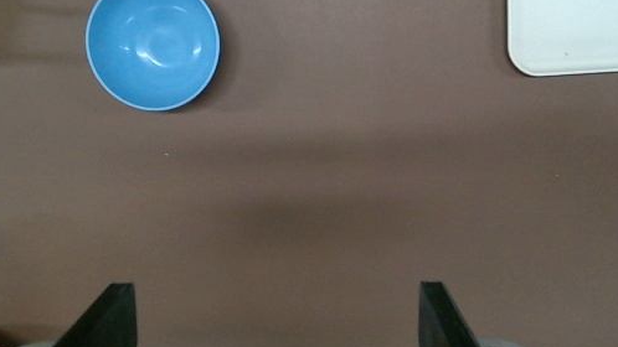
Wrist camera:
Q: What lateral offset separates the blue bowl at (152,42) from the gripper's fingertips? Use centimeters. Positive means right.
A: -15.9
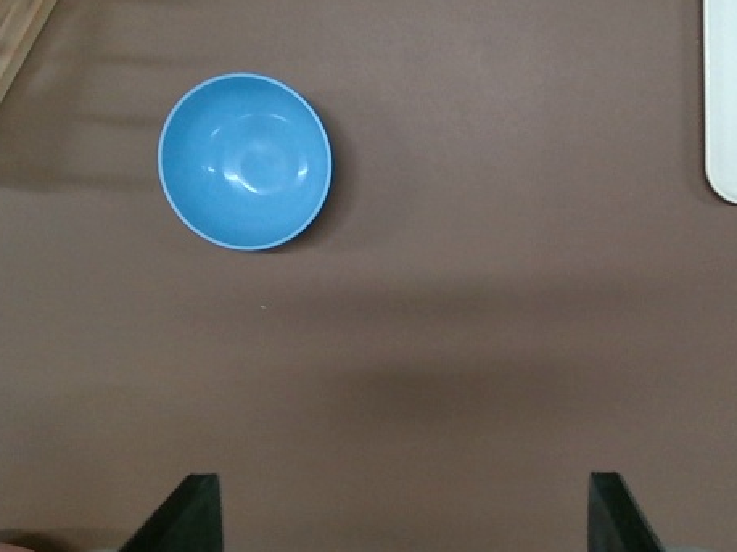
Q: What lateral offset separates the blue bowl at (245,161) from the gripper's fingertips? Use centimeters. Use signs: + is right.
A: -15.6
